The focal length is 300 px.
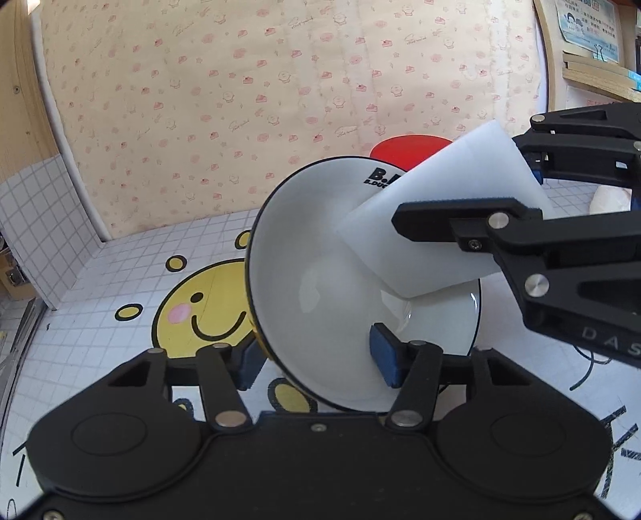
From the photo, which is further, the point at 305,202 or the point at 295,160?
the point at 295,160

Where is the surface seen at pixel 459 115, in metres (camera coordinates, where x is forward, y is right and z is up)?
(0.276, 0.157, 0.164)

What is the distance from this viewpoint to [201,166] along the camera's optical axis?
11.56 inches

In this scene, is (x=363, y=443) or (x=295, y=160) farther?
(x=295, y=160)

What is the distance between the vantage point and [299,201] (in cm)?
12.2

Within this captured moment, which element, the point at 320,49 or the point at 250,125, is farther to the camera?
the point at 250,125

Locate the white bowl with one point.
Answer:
(321,288)

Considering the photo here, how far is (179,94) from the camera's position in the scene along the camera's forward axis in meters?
0.238

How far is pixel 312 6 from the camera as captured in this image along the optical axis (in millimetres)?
197

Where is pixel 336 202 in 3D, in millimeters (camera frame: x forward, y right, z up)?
(129, 8, 27)

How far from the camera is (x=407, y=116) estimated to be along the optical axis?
0.276 metres

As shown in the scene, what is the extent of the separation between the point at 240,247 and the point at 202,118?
0.458ft

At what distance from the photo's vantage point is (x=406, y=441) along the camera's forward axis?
0.050m

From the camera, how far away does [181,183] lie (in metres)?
0.303

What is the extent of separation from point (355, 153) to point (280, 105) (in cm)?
9.5

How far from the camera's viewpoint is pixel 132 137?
25.5 centimetres

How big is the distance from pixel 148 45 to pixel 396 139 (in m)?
0.254

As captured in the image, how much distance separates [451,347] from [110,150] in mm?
364
